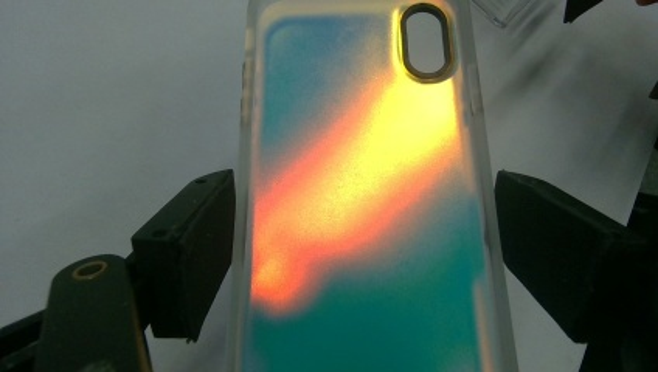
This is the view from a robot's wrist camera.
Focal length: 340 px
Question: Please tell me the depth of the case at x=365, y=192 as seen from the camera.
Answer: 87mm

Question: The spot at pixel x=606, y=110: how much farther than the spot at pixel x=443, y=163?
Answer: 190mm

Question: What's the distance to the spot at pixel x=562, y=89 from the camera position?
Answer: 271mm

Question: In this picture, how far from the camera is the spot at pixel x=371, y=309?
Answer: 80mm

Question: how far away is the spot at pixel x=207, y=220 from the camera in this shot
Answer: 75mm

